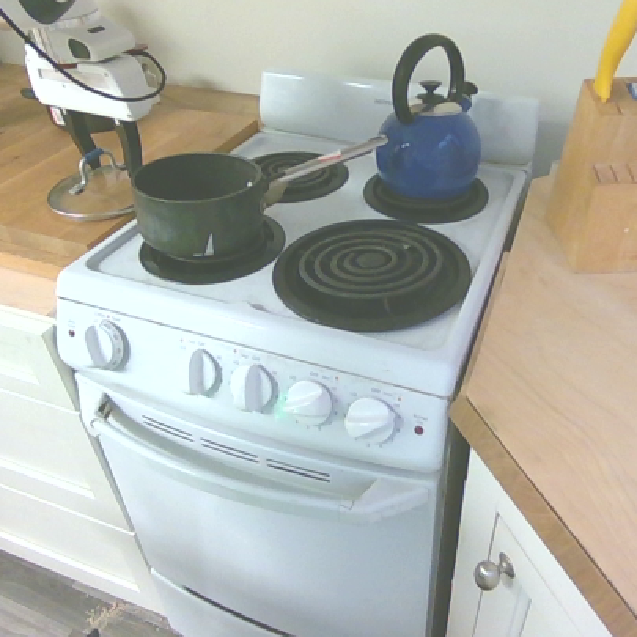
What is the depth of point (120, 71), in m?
0.743
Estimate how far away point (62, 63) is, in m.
0.765
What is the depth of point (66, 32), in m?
0.728
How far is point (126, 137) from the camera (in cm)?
81.4
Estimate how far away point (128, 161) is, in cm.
83.5
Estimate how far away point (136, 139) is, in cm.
82.9
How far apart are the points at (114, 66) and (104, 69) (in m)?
0.012
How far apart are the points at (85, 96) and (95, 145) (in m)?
0.107
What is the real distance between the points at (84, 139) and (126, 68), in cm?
17.4
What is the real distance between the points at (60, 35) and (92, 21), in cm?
4.4
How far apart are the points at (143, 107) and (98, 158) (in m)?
0.170
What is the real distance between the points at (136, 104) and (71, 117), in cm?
14.7
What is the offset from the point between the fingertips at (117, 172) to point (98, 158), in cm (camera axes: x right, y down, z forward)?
-3.4, -2.3, 1.4
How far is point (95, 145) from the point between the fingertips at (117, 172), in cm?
5.3
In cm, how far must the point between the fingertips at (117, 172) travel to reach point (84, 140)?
6.2
